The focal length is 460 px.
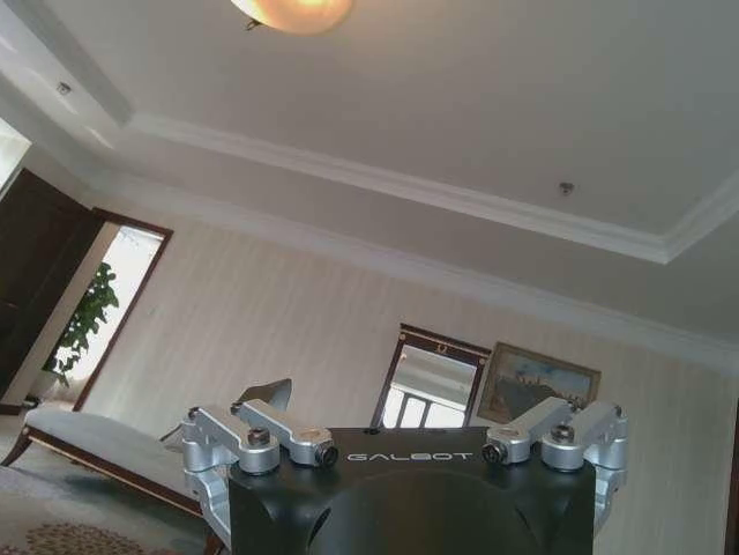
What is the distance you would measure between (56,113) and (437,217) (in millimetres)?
3211

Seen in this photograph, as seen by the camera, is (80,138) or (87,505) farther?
(80,138)

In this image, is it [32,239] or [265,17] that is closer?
[265,17]

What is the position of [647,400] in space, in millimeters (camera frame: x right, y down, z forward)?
(2067, 880, 3397)

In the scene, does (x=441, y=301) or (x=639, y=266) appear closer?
(x=639, y=266)

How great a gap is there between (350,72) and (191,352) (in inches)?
105.98

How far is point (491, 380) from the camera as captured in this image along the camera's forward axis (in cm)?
351.7

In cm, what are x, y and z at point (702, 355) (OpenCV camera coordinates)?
(253.7, 55.3, 346.7)

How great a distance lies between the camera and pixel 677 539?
121.10 inches

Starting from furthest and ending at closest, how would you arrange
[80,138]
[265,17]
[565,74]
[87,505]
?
1. [80,138]
2. [87,505]
3. [565,74]
4. [265,17]

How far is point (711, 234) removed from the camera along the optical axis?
2.36 m

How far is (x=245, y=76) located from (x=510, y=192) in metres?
1.72

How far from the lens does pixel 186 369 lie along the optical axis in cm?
381.8

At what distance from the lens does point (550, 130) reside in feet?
7.27

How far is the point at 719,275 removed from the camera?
269.3 cm

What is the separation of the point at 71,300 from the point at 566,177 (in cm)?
445.9

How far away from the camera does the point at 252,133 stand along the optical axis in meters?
3.17

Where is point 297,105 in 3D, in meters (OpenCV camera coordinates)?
(-0.445, -1.056, 2.701)

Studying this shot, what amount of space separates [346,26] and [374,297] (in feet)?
7.42

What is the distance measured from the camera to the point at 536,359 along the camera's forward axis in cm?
357.4

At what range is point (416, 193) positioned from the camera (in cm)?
303.3

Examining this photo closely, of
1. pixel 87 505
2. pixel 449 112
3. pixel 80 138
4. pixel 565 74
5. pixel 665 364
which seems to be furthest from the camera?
pixel 80 138

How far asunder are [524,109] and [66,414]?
11.826ft
